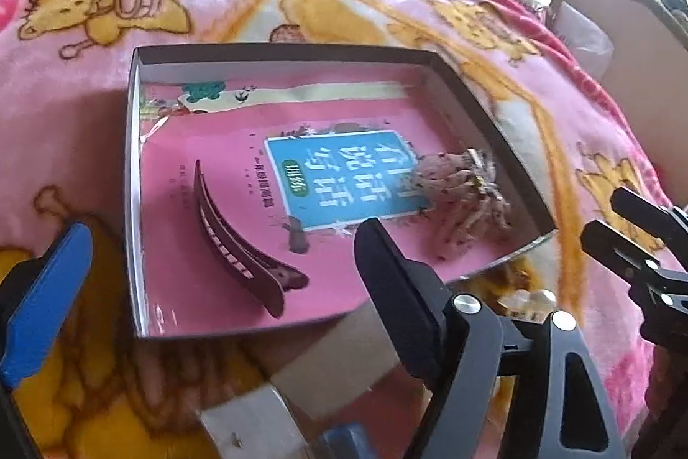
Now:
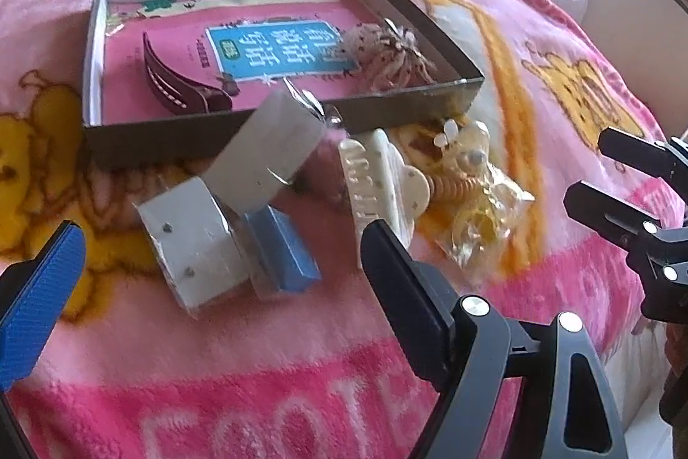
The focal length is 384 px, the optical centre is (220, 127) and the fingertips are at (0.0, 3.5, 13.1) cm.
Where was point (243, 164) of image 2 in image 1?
[323, 372]
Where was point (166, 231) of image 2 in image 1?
[236, 445]
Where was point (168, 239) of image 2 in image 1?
[237, 454]
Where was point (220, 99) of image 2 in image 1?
[297, 282]
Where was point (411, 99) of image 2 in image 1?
[493, 269]
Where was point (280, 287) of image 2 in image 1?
out of view
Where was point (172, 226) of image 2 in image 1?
[241, 439]
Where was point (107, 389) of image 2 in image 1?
out of view
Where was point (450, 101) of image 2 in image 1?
[522, 256]
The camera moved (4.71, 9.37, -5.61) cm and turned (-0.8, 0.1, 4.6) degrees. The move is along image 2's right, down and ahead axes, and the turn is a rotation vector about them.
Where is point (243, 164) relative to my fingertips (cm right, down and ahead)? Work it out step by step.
Match in image 1: (323, 372)
Lens distortion: too large to triangulate
Depth by eye ≈ 21.4 cm
Right of the camera = (x - centre x) × depth / focal length = (243 - 220) × 21.4 / 384 = 1.3 cm
Down from the camera = (y - centre y) × depth / focal length = (164 - 127) × 21.4 / 384 = 2.1 cm
From the fingertips = (right, down, depth) - fingertips = (1.3, 2.1, 21.4) - (0.0, 3.5, 13.1) = (1.3, -1.4, 8.3) cm
Would the fingertips close on that exact spot? no
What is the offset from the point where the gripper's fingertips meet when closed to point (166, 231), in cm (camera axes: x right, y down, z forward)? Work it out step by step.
Match in image 1: (236, 445)
Lens distortion: too large to triangulate
Depth by eye ≈ 19.4 cm
Right of the camera ≈ -2.8 cm
Down from the camera ≈ 5.5 cm
From the fingertips = (right, down, depth) - fingertips = (-2.8, 5.5, 19.4) - (0.0, 3.5, 13.1) = (-2.8, 2.0, 6.3) cm
Would the fingertips close on that exact spot? no
